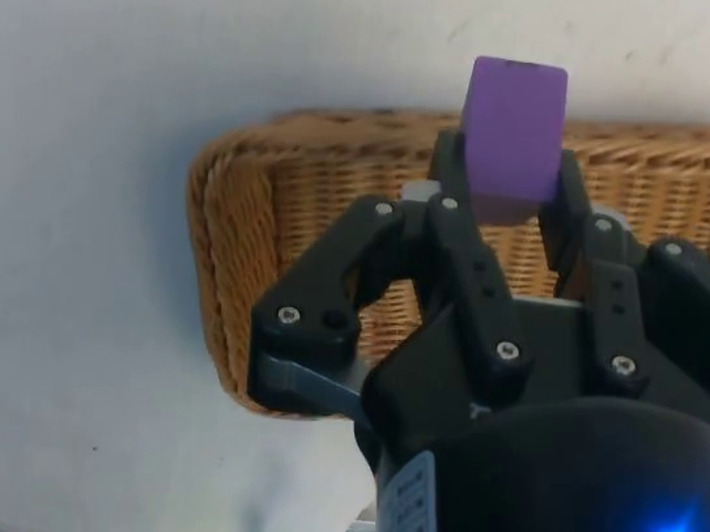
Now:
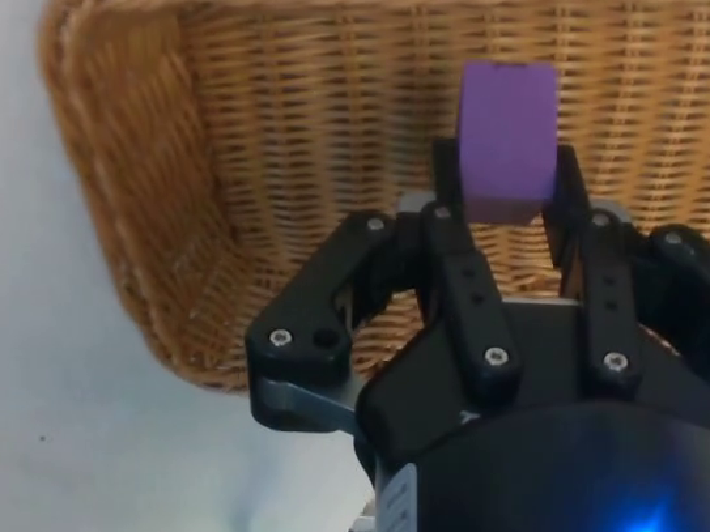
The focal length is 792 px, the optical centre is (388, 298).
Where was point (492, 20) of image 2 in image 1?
hidden
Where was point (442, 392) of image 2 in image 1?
moved
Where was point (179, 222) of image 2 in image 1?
[252, 290]
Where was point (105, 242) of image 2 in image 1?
[205, 307]
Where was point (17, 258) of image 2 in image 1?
[105, 305]
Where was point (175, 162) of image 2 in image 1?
[255, 248]
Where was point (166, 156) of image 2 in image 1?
[250, 244]
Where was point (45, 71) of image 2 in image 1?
[190, 195]
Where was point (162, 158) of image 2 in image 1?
[248, 246]
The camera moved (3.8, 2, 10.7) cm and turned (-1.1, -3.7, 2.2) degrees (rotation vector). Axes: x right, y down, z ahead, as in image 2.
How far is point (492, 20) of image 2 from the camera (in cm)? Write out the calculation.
Same point in image 1: hidden, so can't triangulate
Depth: about 28.5 cm
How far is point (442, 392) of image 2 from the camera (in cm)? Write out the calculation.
Same point in image 1: it moved, so can't triangulate
Depth: about 13.6 cm
